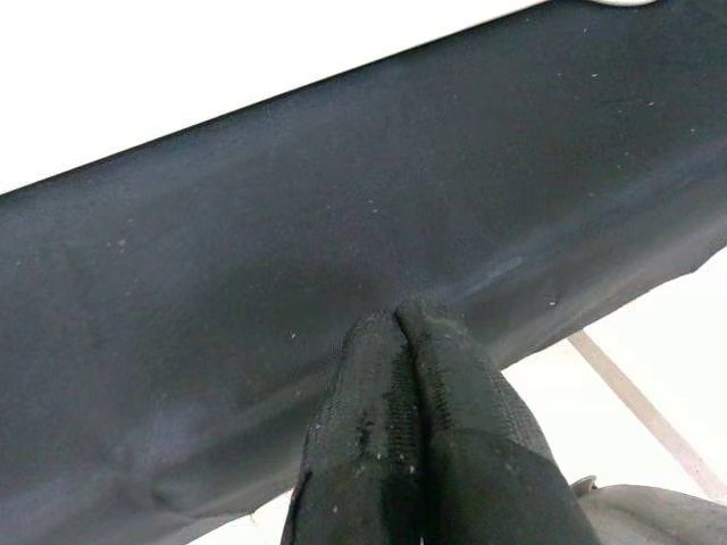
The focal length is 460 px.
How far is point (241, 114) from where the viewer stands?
15.9 centimetres

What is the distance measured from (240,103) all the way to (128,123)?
36 millimetres

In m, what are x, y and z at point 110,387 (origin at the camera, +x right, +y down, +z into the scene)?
(-0.071, 0.032, 0.127)

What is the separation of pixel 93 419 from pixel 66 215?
0.07 meters

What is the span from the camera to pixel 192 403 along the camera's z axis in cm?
12.8

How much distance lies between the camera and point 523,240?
0.15 m

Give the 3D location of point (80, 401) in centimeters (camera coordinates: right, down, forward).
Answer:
(-7.8, 3.5, 12.6)

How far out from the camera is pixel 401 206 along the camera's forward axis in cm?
15.4

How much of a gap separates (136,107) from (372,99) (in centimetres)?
8.3

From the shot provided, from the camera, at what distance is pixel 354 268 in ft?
0.47

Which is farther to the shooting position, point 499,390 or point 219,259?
point 219,259

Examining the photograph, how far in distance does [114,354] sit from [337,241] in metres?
0.07

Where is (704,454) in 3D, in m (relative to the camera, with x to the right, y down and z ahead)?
(0.498, 0.269, 0.675)

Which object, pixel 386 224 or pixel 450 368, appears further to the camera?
pixel 386 224

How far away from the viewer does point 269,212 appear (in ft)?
0.49

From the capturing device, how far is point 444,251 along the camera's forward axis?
150 mm

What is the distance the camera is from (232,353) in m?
0.13

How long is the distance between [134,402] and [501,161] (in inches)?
5.54

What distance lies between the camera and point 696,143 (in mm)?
188

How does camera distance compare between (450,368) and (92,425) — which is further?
(92,425)

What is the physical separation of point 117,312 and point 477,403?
0.371 feet
